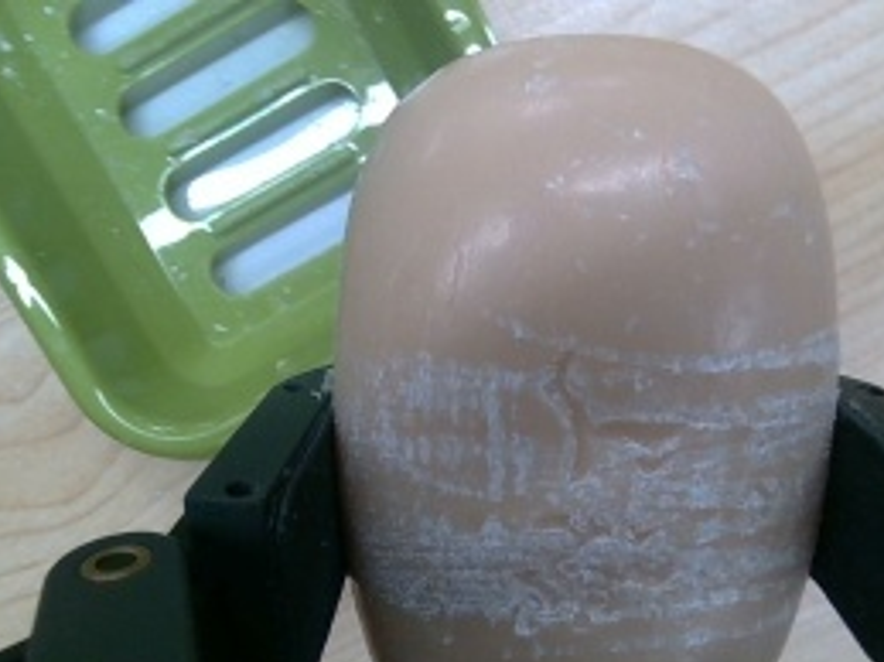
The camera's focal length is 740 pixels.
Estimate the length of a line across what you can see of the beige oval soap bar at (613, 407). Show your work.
Real span ~ 4.9 cm
Edges: (339, 407), (831, 407)
Apparent span = 831 - 339 = 492 px
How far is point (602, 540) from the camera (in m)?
0.068
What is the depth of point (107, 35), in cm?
14.5
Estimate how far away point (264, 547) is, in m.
0.065
